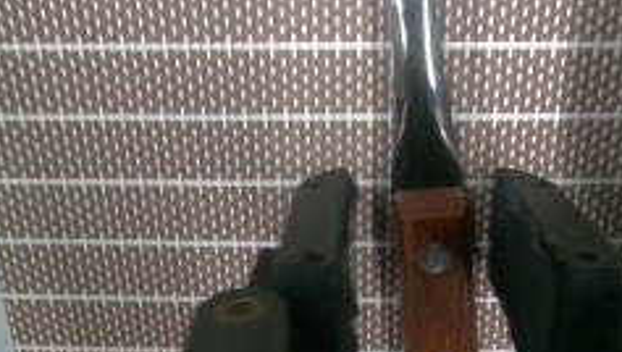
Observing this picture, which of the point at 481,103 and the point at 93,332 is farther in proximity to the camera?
the point at 93,332

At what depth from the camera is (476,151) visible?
0.362 ft

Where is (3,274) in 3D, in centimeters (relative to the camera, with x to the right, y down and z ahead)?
(-6.5, 2.1, 12.9)

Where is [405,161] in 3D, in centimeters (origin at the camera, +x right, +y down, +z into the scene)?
(1.8, -0.3, 10.5)

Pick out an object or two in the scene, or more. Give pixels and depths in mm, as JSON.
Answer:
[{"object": "fork", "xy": [421, 114], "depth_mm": 105}]

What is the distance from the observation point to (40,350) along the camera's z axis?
0.14 m

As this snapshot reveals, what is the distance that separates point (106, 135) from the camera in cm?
11.5

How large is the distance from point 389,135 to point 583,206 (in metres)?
0.04

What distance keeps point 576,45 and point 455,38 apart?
0.02 m

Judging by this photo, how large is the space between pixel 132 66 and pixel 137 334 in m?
0.06

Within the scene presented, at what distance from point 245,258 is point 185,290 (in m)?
0.01

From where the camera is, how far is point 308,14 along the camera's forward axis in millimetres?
104

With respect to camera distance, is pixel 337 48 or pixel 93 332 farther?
pixel 93 332

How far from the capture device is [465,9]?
10.1 cm

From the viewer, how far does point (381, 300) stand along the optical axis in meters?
0.12

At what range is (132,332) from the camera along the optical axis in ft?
0.43

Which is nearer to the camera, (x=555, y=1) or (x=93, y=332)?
(x=555, y=1)

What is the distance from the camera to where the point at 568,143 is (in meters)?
0.11
